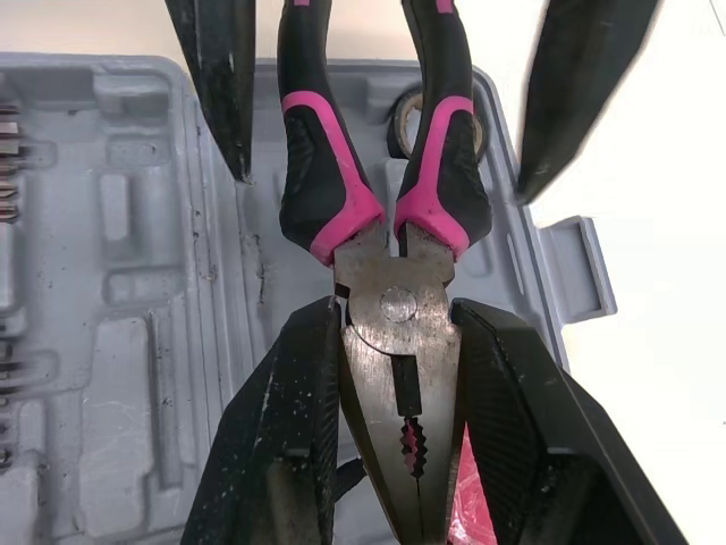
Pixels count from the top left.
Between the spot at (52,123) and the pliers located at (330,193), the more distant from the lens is the spot at (52,123).
